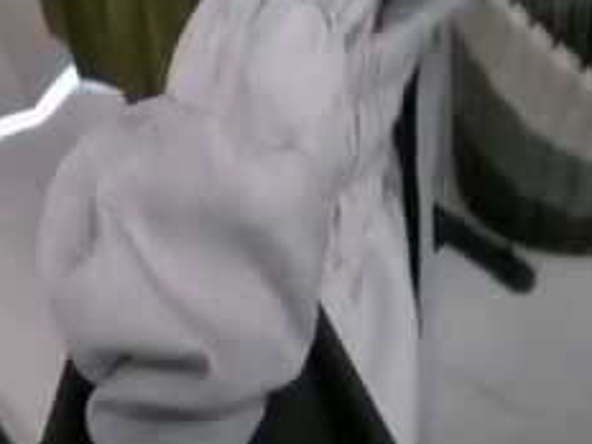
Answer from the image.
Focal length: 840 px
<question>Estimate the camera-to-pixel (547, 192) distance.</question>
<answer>Approx. 1129 mm.</answer>
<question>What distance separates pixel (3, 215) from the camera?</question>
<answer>Approx. 1404 mm.</answer>
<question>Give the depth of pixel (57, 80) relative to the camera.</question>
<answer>Approx. 1533 mm.</answer>
